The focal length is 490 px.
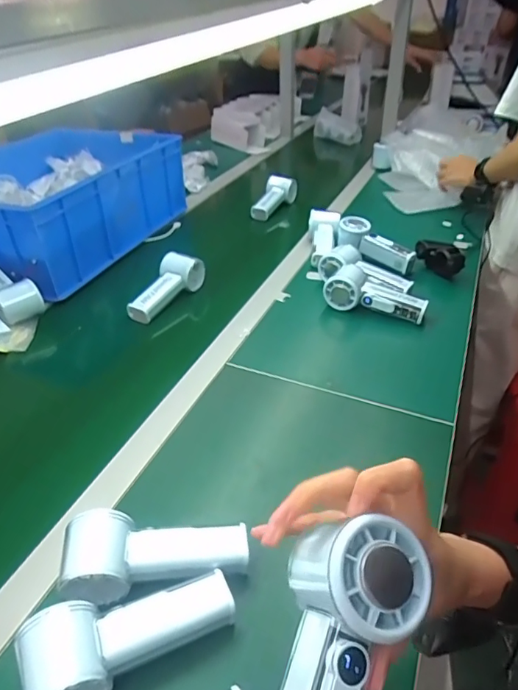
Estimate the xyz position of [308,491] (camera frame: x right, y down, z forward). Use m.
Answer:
(0.027, 0.079, 0.263)

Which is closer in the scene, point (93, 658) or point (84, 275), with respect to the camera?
point (93, 658)

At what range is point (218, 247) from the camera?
128.9cm

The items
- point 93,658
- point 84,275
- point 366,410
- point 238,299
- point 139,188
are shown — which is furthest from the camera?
point 238,299

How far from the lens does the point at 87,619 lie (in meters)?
0.35

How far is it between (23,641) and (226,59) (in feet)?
6.90

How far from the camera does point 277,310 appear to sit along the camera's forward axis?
0.81 m

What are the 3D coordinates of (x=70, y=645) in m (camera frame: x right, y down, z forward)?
(-0.129, 0.206, 0.334)

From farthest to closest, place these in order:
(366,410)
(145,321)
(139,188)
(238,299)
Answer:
(238,299) > (139,188) > (145,321) > (366,410)

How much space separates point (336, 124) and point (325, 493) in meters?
1.77

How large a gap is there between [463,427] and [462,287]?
43.5 centimetres

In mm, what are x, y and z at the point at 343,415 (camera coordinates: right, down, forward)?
(105, 88, 603)

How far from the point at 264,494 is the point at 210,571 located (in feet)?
0.37

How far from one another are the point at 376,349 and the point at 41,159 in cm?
92.5

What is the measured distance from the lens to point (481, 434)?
45.41 inches

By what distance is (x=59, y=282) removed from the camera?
82.0 centimetres

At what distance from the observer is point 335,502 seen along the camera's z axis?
0.864 ft

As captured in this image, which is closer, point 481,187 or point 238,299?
point 481,187

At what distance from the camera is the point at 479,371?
107.5 centimetres

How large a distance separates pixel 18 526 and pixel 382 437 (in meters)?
0.61

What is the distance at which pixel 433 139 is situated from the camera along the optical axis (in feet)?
3.87

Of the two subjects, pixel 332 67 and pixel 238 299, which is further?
pixel 332 67

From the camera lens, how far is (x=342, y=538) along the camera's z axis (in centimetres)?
24.2
